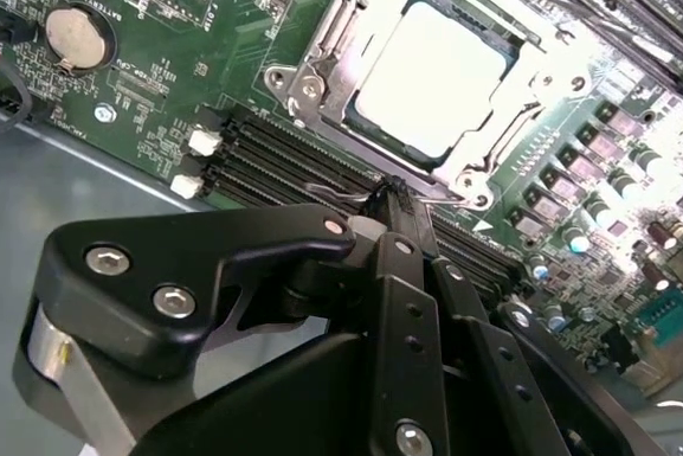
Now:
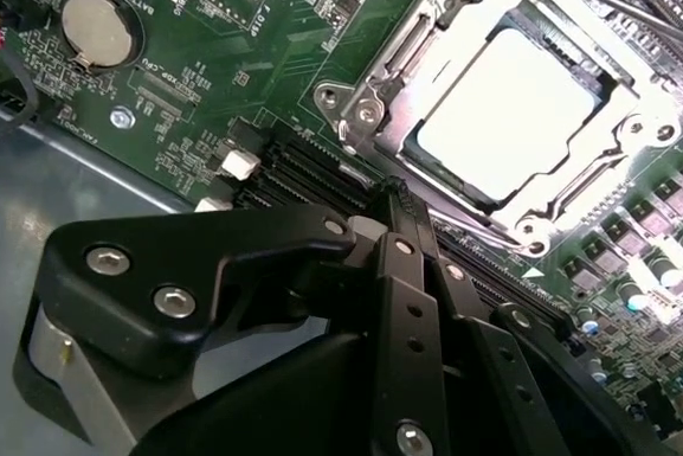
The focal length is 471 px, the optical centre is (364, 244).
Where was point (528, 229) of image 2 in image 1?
[467, 182]
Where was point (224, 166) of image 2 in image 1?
[191, 145]
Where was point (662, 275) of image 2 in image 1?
[596, 216]
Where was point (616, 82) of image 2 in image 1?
[522, 41]
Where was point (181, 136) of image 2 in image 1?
[156, 125]
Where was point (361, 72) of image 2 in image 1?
[301, 54]
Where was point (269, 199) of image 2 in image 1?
[235, 174]
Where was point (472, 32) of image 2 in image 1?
[388, 8]
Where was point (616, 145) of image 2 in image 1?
[534, 99]
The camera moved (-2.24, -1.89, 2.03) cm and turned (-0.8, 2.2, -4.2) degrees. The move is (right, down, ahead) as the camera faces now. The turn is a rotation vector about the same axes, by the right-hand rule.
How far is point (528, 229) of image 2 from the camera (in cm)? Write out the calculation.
Same point in image 1: (467, 182)
Lens distortion: small
With the camera's turn undone = (467, 182) rotated by (0.8, -2.2, 4.2) degrees = (453, 183)
Disparity in x = 453 - 528 = -75 px
Pixels from centre = 453 - 364 = 89 px
Depth = (focal length * move right - pixels from centre * move ahead) / disparity = (471 * (-2.24) - 89 * 2.03) / (-75) = (-1055.04 - 180.67) / (-75) = -1235.71 / (-75) = 16.5 cm
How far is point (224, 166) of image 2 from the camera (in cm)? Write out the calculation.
Same point in image 1: (191, 145)
Lens distortion: small
With the camera's turn undone = (191, 145) rotated by (0.8, -2.2, 4.2) degrees = (178, 123)
Disparity in x = 178 - 224 = -46 px
Pixels from centre = 178 - 364 = -186 px
Depth = (focal length * move right - pixels from centre * move ahead) / disparity = (471 * (-2.24) - (-186) * 2.03) / (-46) = (-1055.04 - (-377.58)) / (-46) = -677.46 / (-46) = 14.7 cm
